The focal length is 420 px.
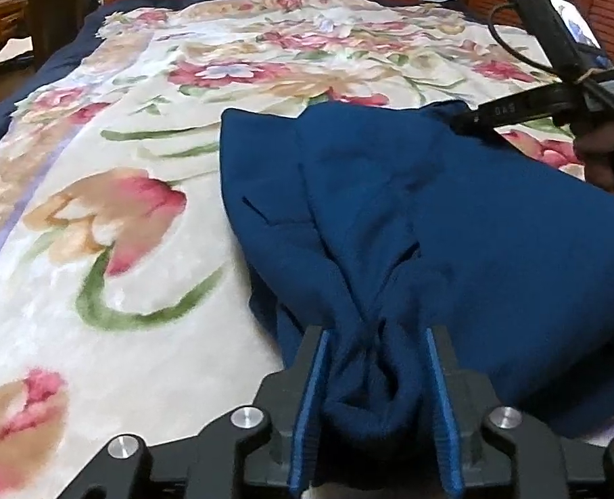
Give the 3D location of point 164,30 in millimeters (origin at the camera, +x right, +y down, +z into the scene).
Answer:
(-452, -640, 1082)

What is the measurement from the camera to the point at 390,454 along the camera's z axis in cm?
11.4

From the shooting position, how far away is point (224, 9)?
4.091 feet

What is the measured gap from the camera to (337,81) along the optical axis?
0.596m

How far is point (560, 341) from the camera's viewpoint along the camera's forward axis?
0.412 ft

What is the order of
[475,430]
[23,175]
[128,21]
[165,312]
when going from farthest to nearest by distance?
[128,21]
[23,175]
[165,312]
[475,430]

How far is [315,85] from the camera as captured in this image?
1.890 feet

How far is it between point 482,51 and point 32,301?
994 mm

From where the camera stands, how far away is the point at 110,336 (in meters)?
0.213

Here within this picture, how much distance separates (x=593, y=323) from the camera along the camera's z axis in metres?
0.126

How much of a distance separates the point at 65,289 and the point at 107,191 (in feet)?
0.406

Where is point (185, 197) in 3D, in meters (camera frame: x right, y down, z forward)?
(-0.099, -0.041, 0.326)

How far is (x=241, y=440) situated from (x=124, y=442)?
0.96 inches

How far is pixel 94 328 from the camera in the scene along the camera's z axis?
8.51 inches

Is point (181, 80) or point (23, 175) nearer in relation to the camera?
point (23, 175)

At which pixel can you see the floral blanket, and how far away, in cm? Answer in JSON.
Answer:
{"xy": [70, 217], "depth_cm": 30.6}

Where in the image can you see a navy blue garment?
(476, 217)

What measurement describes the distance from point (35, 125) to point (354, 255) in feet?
1.797

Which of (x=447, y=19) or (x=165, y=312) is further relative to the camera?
(x=447, y=19)
